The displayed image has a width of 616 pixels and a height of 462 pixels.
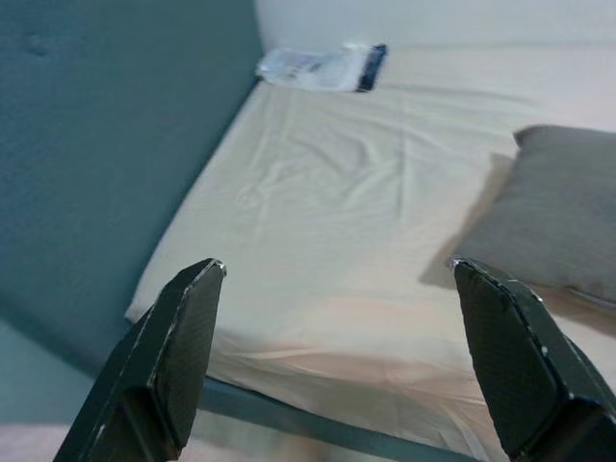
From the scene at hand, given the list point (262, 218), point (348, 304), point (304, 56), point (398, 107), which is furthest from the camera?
point (304, 56)

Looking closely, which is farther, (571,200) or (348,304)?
(348,304)

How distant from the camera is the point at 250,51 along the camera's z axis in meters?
0.939

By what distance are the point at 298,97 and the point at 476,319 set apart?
2.919ft

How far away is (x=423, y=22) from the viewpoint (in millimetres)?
927

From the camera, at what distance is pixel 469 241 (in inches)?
18.63

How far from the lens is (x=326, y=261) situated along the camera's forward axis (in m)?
0.589

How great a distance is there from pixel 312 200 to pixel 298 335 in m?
0.259

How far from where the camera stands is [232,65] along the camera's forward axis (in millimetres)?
862

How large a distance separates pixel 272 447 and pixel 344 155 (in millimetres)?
618

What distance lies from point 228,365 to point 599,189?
52.7cm

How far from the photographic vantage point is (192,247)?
65.4 centimetres

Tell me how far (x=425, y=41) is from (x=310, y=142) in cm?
42.8

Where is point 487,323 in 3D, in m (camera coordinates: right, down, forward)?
(0.041, 0.022, 0.091)

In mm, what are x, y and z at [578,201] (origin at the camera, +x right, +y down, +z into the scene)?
(301, -31, 437)

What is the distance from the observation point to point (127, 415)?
66 mm

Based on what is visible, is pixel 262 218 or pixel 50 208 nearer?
pixel 50 208

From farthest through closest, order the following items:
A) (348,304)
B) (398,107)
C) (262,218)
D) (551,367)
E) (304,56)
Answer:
(304,56)
(398,107)
(262,218)
(348,304)
(551,367)

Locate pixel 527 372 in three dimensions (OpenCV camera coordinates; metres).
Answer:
(0.042, 0.028, 0.075)

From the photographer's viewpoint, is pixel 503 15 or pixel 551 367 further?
pixel 503 15

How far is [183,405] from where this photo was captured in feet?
0.261

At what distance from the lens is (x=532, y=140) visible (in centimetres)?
54.9

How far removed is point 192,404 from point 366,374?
0.435 metres
